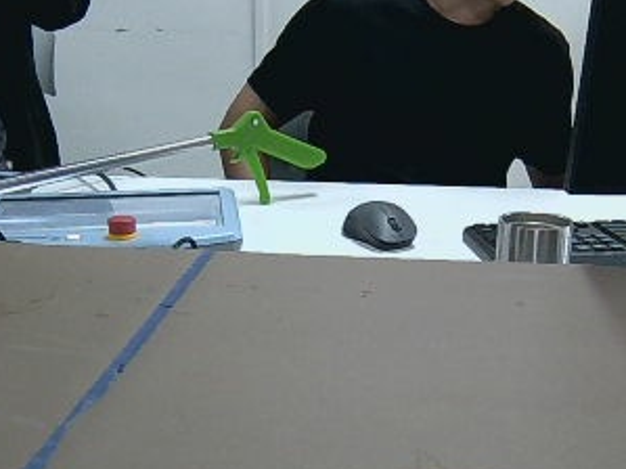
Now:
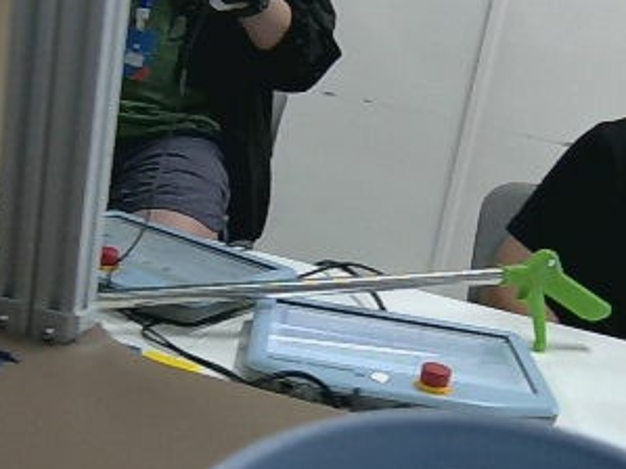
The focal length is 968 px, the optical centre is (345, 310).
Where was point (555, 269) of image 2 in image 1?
[261, 126]
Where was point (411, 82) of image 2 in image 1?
[196, 2]
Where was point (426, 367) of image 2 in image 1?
[112, 219]
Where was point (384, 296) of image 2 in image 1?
[115, 179]
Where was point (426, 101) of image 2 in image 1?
[214, 18]
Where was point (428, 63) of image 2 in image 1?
out of view
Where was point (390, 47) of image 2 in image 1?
out of view
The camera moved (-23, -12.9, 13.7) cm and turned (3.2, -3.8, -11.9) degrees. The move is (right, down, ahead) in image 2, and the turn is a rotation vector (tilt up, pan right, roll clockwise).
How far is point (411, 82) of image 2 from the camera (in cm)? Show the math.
Same point in image 1: (196, 2)
Lens distortion: small
Corrected for the turn = (196, 2) rotated by (-3.2, 3.8, 11.9) degrees = (322, 45)
Shift in x = 322 − 411 = -89 px
Pixels from centre = 322 − 345 = -23 px
Depth = (focal length × move right − pixels from centre × move ahead) / shift = (968 × (-23) − (-23) × 13.7) / (-89) = (-22264 − (-315.1)) / (-89) = -21948.9 / (-89) = 246.6 cm
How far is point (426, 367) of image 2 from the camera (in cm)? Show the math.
Same point in image 1: (112, 219)
Lens distortion: small
Corrected for the turn = (112, 219) rotated by (-3.2, 3.8, 11.9) degrees = (197, 235)
Shift in x = 197 − 426 = -229 px
Pixels from centre = 197 − 345 = -148 px
Depth = (focal length × move right − pixels from centre × move ahead) / shift = (968 × (-23) − (-148) × 13.7) / (-229) = (-22264 − (-2027.6)) / (-229) = -20236.4 / (-229) = 88.4 cm
